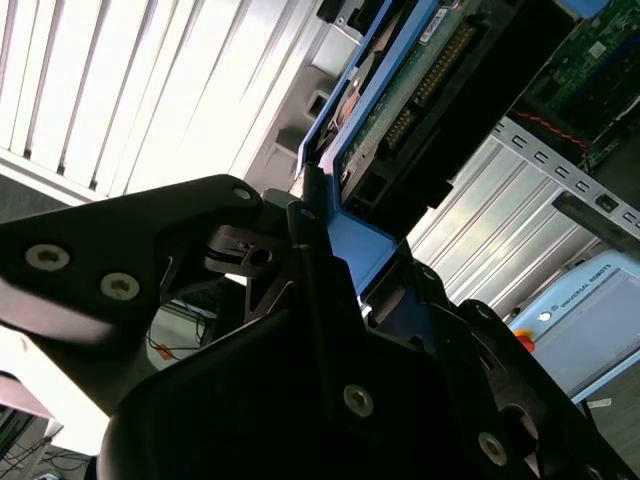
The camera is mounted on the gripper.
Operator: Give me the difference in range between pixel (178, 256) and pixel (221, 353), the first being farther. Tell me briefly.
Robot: Estimated 2.5 cm.
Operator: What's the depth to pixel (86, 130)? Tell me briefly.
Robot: Approximately 45.7 cm.
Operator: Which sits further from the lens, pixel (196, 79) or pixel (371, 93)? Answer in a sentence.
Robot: I'd go with pixel (196, 79).
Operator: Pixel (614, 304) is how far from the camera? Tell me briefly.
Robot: Close to 54.0 cm.
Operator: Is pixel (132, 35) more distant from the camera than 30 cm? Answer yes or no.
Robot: Yes.
